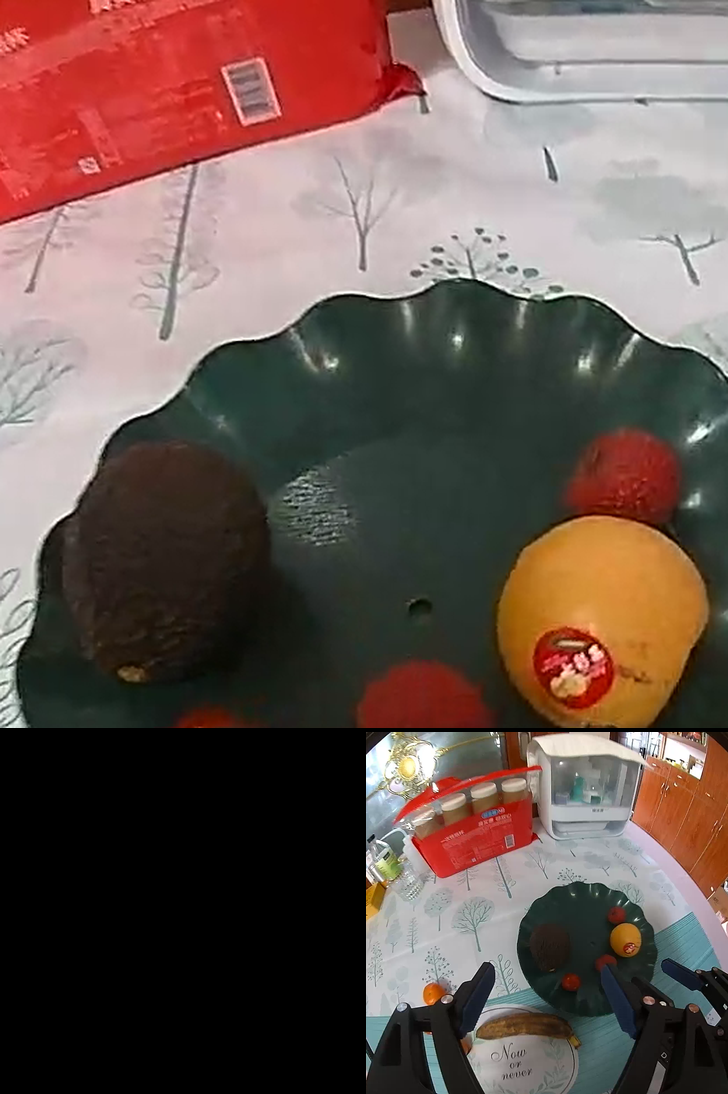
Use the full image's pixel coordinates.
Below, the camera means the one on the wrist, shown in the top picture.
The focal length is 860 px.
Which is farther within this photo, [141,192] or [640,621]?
[141,192]

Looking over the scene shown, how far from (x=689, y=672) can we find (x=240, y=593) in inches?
4.90

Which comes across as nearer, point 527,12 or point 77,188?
point 527,12

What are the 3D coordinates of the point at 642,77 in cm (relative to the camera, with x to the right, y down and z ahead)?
(14.8, -16.1, 43.2)

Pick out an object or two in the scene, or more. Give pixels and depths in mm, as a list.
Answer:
- orange [601, 621]: 183 mm
- avocado [168, 582]: 221 mm

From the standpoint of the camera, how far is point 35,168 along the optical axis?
0.456 metres

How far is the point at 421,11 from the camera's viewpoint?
574 millimetres

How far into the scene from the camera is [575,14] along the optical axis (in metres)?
0.409

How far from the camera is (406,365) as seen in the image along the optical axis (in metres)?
0.304

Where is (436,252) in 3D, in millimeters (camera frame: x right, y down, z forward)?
(31, -49, 372)

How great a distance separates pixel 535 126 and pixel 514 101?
0.027 meters

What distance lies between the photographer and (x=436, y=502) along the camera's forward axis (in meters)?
0.268

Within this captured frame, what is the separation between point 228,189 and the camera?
448 mm

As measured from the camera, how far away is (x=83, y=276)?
1.385 feet

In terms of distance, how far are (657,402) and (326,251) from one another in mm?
179

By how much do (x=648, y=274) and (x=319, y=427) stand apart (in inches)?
5.87

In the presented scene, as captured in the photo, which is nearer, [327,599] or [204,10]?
[327,599]

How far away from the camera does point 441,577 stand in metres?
0.249
